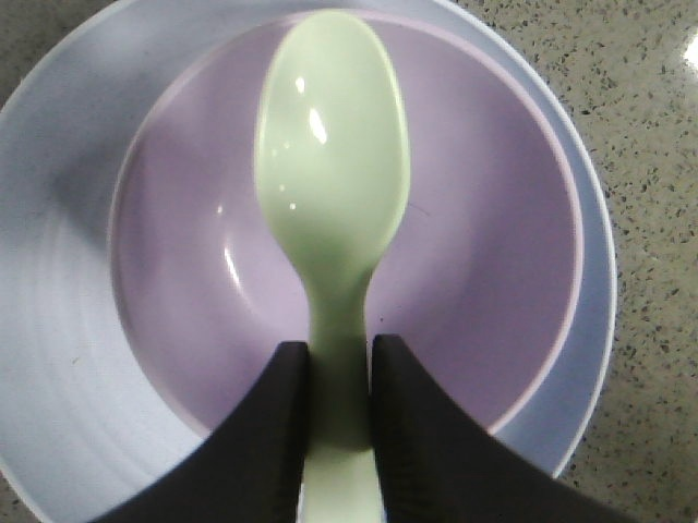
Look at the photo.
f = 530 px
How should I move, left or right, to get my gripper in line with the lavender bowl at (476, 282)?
The answer is right.
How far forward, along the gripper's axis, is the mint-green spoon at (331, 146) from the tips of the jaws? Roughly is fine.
2 cm ahead.
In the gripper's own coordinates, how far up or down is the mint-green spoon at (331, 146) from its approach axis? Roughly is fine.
The gripper should go 5 cm up.
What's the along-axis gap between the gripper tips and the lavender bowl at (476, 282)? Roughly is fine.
Approx. 7 cm.
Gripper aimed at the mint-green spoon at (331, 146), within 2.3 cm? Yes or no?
No.
